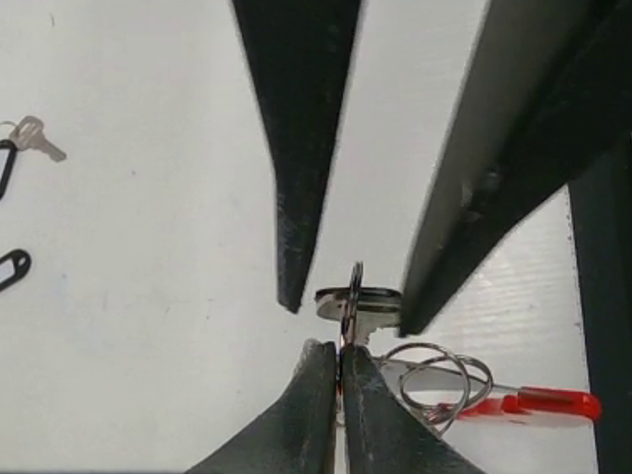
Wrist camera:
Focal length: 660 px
> 40 inches — is the surface at (184,221) closer than that to the camera? True or false?
True
> How far away from the viewer does the surface at (153,256) sit?
I'd say 15.7 inches.
> the depth at the surface at (276,426)?
Estimated at 3.7 inches.
> The surface at (279,318) or the surface at (311,412): which one is nearer the camera?
I'd say the surface at (311,412).
> Would you say the surface at (236,421) lies more than 8 inches from where the camera is? True or false?
True
> how far apart the surface at (153,256) and the surface at (276,426)
Roughly 12.5 inches.
> How far does the surface at (624,258) lie from the point of view of this shot?
That's 12.5 inches.
> Between the surface at (236,421) and the surface at (311,412), what's the distance?
~10.1 inches
